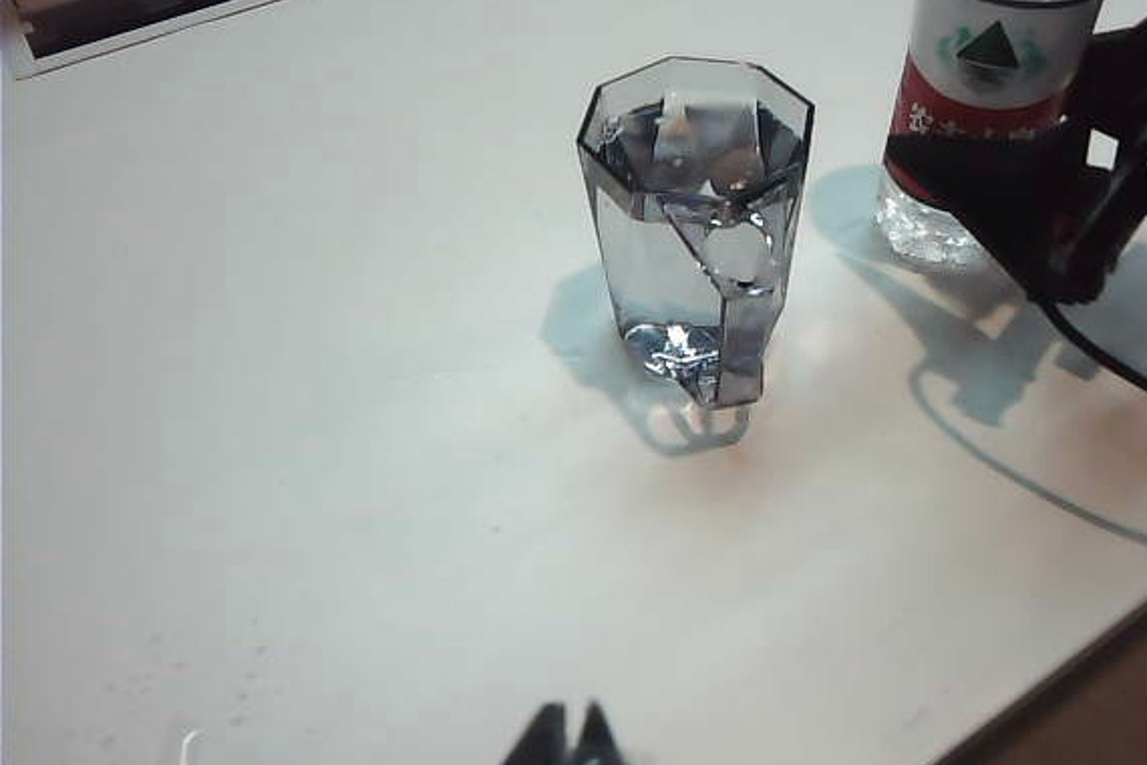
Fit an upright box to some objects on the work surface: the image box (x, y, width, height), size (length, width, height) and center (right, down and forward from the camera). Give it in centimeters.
1. clear glass mug: [578, 56, 235, 353]; [9.3, 7.6, 10.7]; [4.3, -4.7, 33.8] cm

